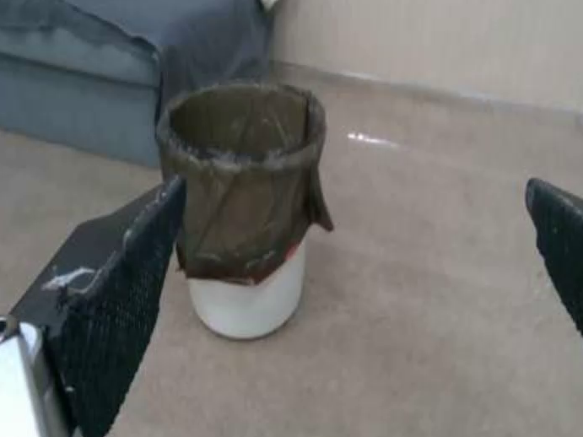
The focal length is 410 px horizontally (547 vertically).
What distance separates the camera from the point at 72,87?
39.00 inches

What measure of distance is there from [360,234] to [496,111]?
2.653ft

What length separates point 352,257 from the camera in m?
0.820

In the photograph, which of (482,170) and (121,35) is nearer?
(121,35)

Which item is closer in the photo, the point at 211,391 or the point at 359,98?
the point at 211,391

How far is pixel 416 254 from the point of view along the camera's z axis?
83.6 centimetres

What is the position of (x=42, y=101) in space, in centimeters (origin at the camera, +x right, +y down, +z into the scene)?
(-61.3, -21.7, 104.0)

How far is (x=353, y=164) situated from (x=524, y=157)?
1.673 ft

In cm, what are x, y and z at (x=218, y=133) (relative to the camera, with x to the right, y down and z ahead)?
(-12.6, -11.0, 72.6)

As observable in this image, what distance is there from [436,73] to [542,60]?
35.0cm

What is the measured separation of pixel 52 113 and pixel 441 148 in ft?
3.381

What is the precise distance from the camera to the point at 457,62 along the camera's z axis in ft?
4.731

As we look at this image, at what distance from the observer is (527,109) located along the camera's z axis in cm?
140.4

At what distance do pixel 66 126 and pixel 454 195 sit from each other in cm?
96.9

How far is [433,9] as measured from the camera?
1.399 metres

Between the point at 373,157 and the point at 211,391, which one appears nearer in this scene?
the point at 211,391

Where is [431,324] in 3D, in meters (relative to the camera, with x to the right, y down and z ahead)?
(0.239, 0.135, 0.704)

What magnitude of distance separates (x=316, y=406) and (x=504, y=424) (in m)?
0.264

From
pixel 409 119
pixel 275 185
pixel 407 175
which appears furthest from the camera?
pixel 409 119

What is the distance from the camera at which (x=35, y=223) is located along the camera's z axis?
0.857 m

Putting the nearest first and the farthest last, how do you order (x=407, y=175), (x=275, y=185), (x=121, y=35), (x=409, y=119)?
1. (x=275, y=185)
2. (x=121, y=35)
3. (x=407, y=175)
4. (x=409, y=119)

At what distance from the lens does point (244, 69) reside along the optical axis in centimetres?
124.0

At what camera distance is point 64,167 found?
1.010 metres
